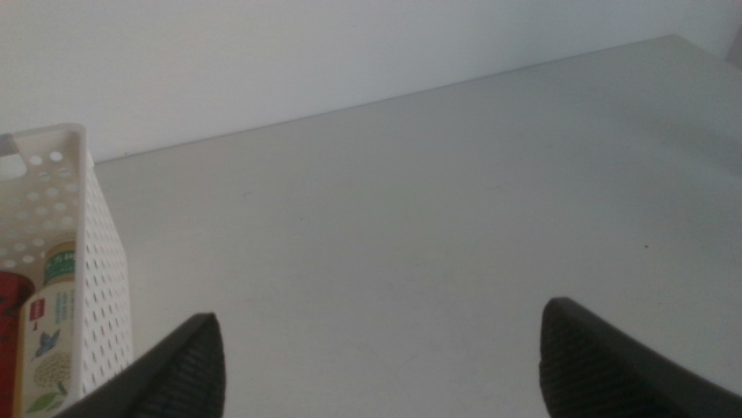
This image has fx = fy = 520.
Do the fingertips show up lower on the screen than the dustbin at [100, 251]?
Yes
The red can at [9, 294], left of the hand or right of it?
Left
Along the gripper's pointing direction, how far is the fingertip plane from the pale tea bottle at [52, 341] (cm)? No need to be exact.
About 21 centimetres
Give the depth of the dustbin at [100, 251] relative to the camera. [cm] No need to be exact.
About 38 centimetres
